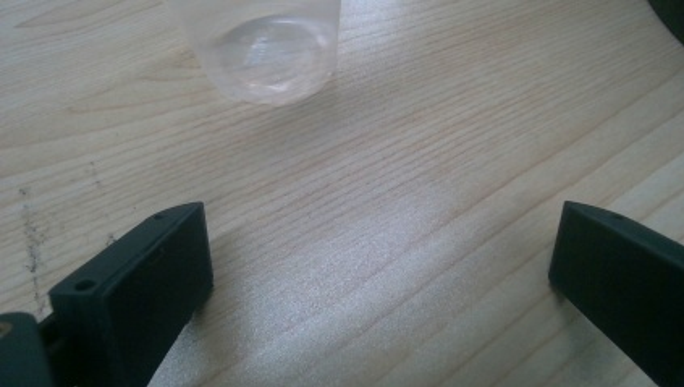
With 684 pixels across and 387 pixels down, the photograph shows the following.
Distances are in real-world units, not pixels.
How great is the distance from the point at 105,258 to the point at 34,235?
2.70 inches

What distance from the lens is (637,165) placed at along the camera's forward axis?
11.6 cm

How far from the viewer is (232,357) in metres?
0.09

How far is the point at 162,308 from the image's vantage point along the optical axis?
67 millimetres

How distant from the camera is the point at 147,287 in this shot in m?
0.06

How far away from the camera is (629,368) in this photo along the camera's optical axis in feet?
0.29

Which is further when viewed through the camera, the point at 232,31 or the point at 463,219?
the point at 232,31

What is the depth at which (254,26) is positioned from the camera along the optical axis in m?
0.14

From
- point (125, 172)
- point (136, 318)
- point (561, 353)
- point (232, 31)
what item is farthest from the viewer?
point (232, 31)

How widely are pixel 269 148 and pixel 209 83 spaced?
1.49 inches

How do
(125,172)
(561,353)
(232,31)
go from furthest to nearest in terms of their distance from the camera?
1. (232,31)
2. (125,172)
3. (561,353)

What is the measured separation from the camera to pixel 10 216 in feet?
0.36

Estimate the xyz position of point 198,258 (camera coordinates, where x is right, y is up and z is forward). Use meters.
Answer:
(-0.033, -0.015, 0.080)

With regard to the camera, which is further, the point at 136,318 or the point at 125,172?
the point at 125,172

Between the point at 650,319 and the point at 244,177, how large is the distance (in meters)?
0.10

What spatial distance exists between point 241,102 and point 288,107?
1.7cm

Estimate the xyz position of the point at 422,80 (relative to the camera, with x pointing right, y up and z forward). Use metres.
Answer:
(0.030, 0.042, 0.131)

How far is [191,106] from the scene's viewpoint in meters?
0.13

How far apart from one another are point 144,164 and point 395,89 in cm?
9.1

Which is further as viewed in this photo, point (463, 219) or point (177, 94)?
point (177, 94)

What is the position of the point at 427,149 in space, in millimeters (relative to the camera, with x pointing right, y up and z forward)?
(29, 15, 118)

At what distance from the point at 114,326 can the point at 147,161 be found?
0.246ft

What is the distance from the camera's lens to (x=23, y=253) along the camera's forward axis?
0.10m
